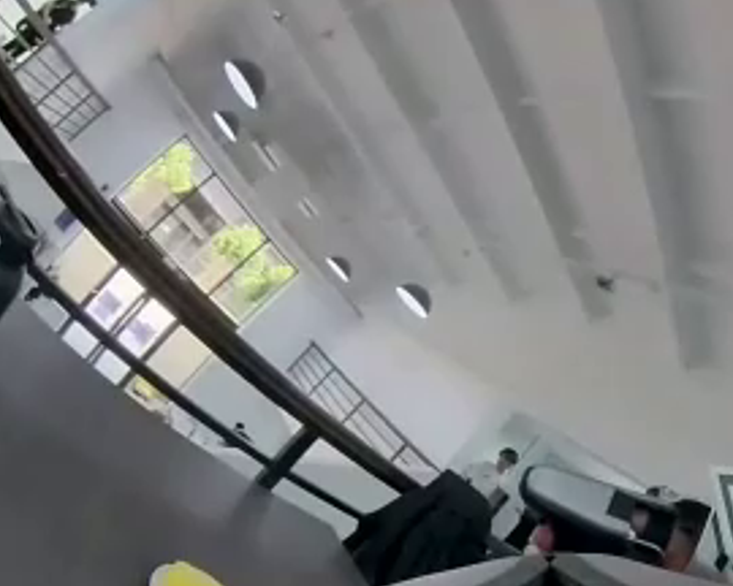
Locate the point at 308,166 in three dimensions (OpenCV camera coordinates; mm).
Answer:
(-881, -1789, 6278)

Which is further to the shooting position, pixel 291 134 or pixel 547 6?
pixel 291 134

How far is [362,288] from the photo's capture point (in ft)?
24.087

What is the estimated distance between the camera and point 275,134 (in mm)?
6247

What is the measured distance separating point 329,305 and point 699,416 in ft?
19.048

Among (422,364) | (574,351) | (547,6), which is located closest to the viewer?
(547,6)

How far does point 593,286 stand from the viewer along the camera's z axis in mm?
3152

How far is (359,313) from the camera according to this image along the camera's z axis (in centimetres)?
746.8

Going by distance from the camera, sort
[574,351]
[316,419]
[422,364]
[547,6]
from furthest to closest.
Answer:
[422,364], [574,351], [547,6], [316,419]

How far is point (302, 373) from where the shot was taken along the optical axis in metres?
6.491

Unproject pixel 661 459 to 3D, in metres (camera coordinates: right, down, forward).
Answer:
(2.148, 1.283, 2.384)

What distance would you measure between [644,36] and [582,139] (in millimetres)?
783

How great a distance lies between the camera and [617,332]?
3314mm

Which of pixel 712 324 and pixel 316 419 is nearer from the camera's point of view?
pixel 316 419

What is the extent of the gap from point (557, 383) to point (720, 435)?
71.23 inches

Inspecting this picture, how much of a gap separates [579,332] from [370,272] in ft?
13.183

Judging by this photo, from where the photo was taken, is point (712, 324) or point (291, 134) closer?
point (712, 324)

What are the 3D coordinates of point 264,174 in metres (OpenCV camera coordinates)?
(-1.543, -1.723, 6.532)

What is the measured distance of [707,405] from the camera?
7.761 ft

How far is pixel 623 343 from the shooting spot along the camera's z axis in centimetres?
326.1

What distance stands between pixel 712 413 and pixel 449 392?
331.1 cm

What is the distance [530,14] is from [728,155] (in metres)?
1.420

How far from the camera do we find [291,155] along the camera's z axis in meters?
6.257
